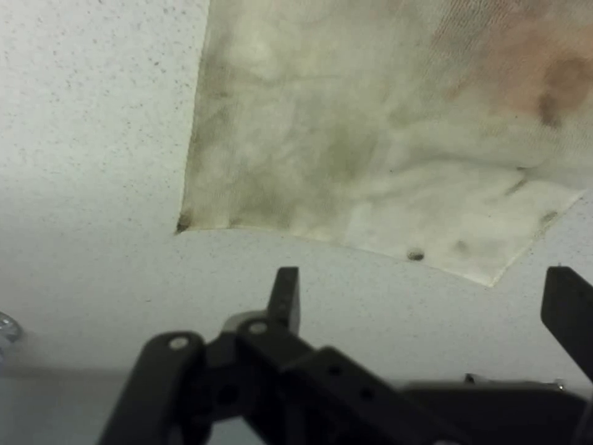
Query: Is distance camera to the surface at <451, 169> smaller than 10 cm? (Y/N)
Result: N
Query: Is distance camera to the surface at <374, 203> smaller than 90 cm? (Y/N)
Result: Y
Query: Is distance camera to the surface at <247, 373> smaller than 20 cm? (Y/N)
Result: Y
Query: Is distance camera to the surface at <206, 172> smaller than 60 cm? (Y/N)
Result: Y
